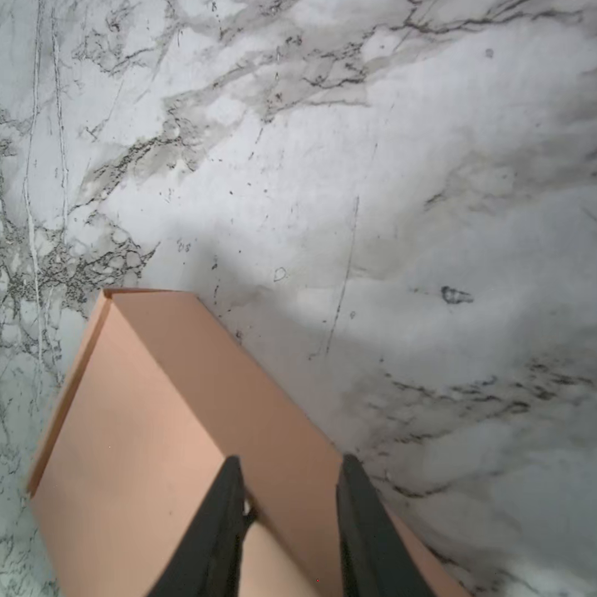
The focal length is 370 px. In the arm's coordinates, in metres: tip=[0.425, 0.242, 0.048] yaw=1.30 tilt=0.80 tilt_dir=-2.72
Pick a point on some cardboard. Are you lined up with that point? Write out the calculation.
Cardboard: pixel (167, 401)
Spot straight below the gripper: (295, 483)
Error right in the image ≈ -0.039 m
Error up in the image ≈ 0.016 m
Image right, in the arm's axes = (cos(yaw), sin(yaw)) = (cos(1.30), sin(1.30)) = (0.267, 0.964)
Image up, in the arm's axes = (-sin(yaw), cos(yaw)) = (-0.964, 0.267)
Move = error right × image right + error up × image up = -0.039 × (0.267, 0.964) + 0.016 × (-0.964, 0.267) = (-0.026, -0.033) m
New position = tip + move = (0.425, 0.242) + (-0.026, -0.033) = (0.399, 0.209) m
Length of the move = √((-0.026)² + (-0.033)²) = 0.042 m
Lined up (within 0.02 m)? 0.042 ≥ 0.02, so no
